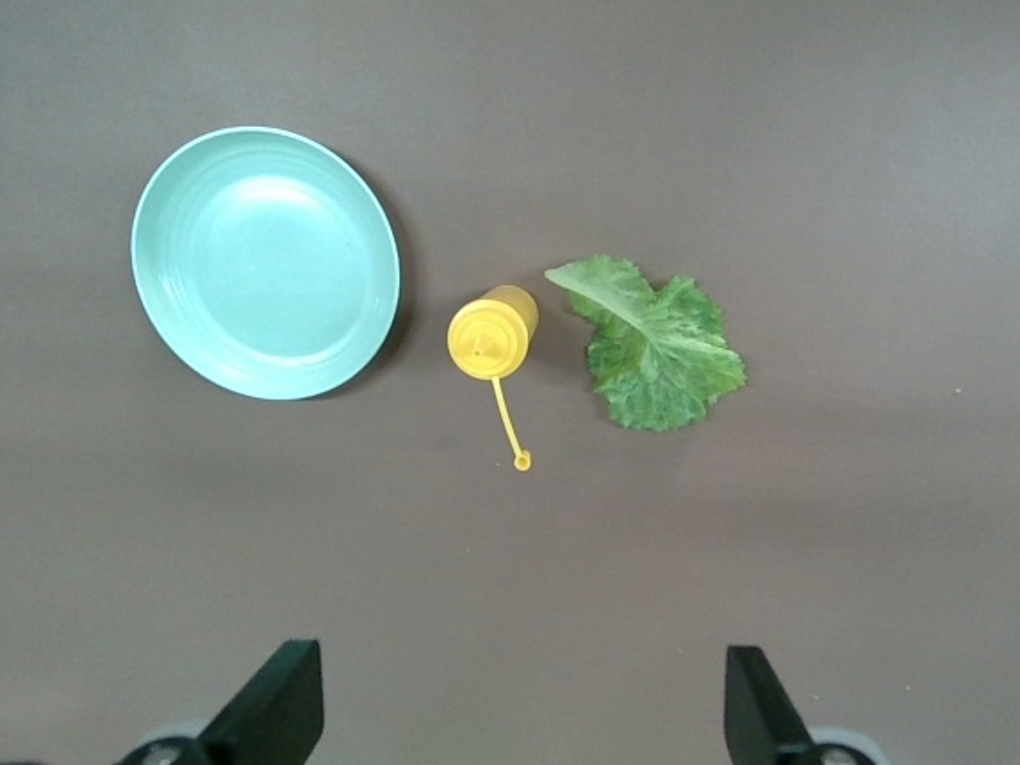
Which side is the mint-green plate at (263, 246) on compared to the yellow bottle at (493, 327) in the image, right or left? left
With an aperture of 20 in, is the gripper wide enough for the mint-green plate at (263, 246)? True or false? true
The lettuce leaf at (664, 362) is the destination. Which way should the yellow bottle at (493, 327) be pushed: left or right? right
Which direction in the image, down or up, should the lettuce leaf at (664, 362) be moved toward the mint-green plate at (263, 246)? up
